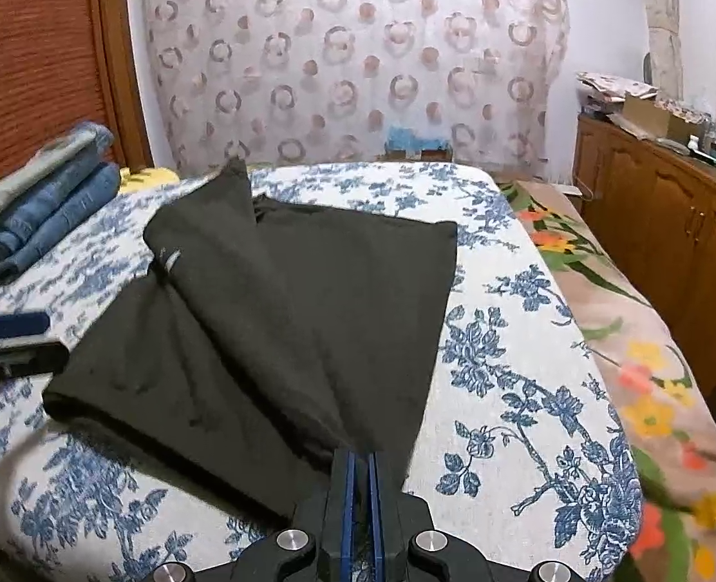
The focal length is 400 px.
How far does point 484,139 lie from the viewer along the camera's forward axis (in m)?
2.033

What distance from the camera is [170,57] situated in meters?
1.945

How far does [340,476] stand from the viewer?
0.099m

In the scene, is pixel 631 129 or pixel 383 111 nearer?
pixel 631 129

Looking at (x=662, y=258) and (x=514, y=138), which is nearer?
(x=662, y=258)

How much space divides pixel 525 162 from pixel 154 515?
2.322 meters

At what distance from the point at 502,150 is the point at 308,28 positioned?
4.046 ft

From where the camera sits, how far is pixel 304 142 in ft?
7.110

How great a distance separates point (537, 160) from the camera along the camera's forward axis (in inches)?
80.21

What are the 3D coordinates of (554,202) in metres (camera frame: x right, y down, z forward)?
(0.668, -0.328, 1.276)

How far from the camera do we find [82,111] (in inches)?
43.06

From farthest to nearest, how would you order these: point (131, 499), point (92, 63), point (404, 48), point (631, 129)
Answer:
1. point (404, 48)
2. point (631, 129)
3. point (92, 63)
4. point (131, 499)

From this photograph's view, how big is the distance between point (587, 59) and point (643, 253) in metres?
1.218

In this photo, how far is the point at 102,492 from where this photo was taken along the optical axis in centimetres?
12.2

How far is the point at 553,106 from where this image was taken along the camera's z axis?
1889 mm

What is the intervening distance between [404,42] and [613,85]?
1071 millimetres

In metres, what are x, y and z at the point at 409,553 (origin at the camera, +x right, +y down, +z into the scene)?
(0.011, 0.054, 0.071)

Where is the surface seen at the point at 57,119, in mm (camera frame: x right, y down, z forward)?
(-961, -612, 972)

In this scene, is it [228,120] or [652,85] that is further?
[228,120]

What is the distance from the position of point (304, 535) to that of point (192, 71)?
2537 mm

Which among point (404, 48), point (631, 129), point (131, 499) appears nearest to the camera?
point (131, 499)

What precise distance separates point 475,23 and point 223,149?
1.572 meters

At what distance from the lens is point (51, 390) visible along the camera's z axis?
14.2cm
